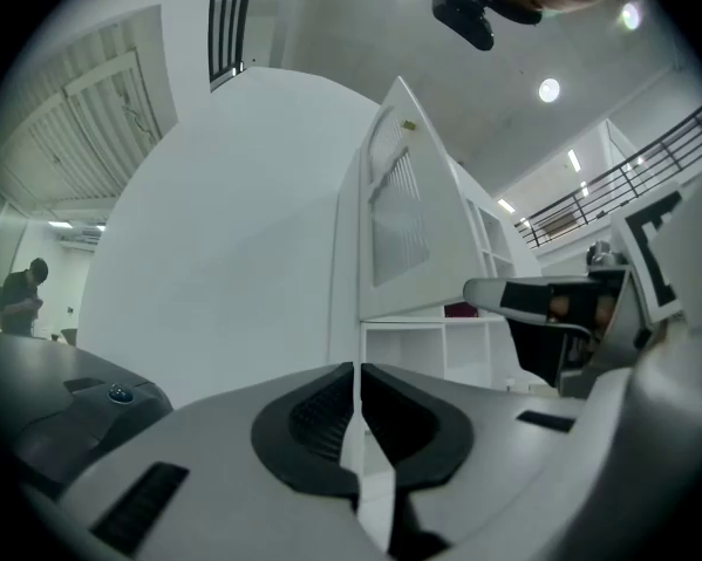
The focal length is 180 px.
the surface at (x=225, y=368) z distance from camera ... 483 millimeters.
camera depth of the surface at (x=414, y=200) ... 254 millimeters.
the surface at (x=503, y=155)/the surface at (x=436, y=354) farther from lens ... The surface at (x=503, y=155).
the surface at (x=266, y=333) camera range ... 563 millimeters.
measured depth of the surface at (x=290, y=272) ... 650 millimeters.
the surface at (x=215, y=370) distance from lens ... 468 millimeters.
